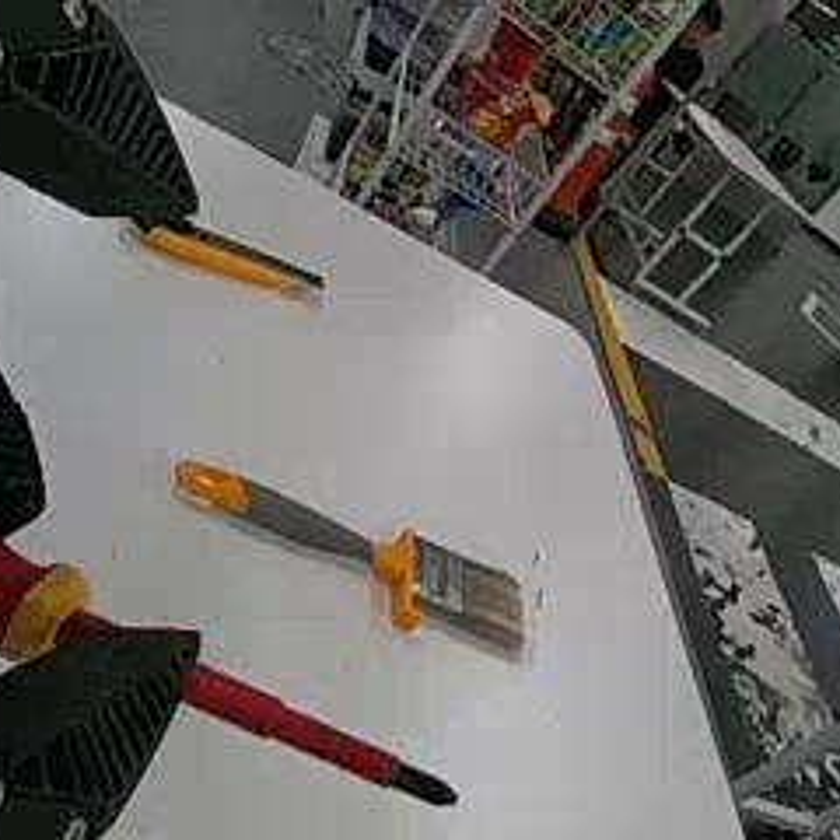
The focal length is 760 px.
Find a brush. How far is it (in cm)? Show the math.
Location: (442, 586)
Opposite edges: (175, 478), (524, 632)
Size in pixels = √((524 - 175)² + (632 - 478)²) = 381 px
Physical size ≈ 22.4 cm
Distance = focal length × physical size / size in pixels = 760 × 22.4 / 381 = 44.7 cm
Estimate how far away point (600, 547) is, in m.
0.61
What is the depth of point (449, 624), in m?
0.46
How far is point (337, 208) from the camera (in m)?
0.76
